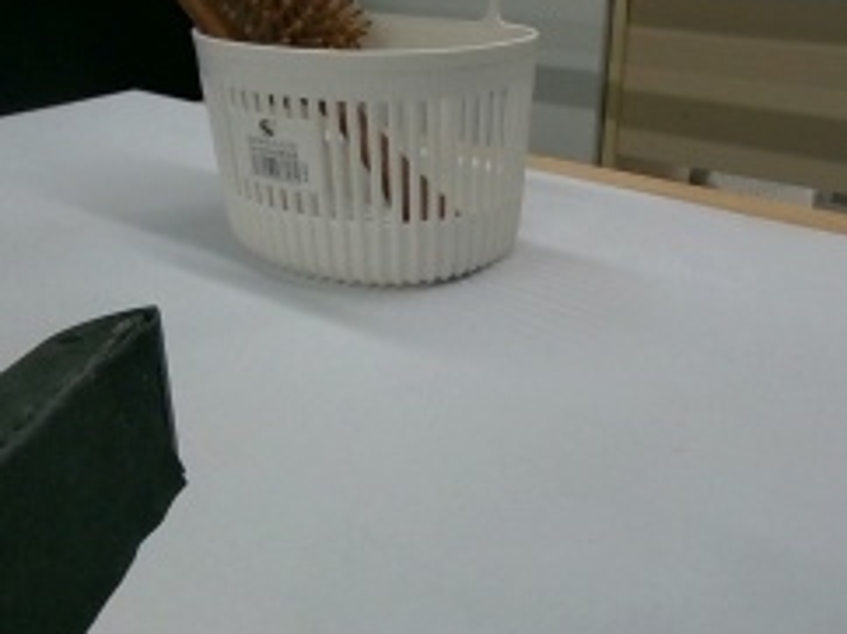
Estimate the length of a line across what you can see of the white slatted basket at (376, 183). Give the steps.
Actual size ≈ 14.6 cm
Opposite edges: (210, 131), (533, 67)
Size in the image = sqrt((533 - 210)^2 + (131 - 67)^2) = 329 px
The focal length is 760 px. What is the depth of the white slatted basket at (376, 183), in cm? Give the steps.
Depth = focal length * actual size / size in the image = 760 * 14.6 / 329 = 33.7 cm
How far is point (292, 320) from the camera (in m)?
0.312
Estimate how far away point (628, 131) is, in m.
1.549
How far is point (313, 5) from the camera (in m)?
0.365
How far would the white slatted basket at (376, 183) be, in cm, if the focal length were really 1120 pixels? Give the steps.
Depth = focal length * actual size / size in the image = 1120 * 14.6 / 329 = 49.7 cm
